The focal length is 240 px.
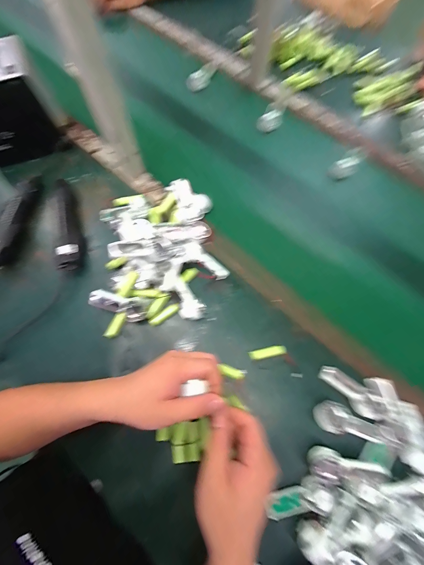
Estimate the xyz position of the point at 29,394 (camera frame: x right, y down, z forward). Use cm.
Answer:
(-24.7, 15.2, 32.3)

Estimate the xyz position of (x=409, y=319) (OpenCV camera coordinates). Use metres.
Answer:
(0.538, 0.100, 0.649)

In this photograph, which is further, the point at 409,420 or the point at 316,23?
the point at 316,23

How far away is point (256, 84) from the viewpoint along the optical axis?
2.112 ft

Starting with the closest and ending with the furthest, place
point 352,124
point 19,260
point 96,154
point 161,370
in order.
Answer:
point 161,370
point 19,260
point 96,154
point 352,124

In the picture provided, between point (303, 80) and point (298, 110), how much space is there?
0.10 metres

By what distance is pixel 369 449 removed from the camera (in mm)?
355

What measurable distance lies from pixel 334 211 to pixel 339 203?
1.9 cm

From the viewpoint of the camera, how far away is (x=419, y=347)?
0.60 meters

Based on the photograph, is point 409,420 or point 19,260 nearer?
point 409,420

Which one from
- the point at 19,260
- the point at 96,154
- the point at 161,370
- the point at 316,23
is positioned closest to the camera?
the point at 161,370

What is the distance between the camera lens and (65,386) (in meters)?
0.33

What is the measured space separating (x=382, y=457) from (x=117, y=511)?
0.39 m

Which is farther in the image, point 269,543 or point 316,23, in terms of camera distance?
point 316,23

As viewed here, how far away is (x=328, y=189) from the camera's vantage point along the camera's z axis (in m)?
0.56

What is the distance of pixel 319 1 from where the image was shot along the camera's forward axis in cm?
77.3

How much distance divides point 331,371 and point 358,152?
1.642 feet

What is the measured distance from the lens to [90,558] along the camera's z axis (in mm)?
415

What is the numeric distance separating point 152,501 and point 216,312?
0.29m

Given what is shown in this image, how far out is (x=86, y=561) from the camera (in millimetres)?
413

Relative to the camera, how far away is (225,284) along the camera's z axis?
44.5cm

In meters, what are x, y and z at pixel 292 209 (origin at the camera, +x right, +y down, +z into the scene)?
(0.200, -0.182, 0.589)

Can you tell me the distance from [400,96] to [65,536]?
1221 mm
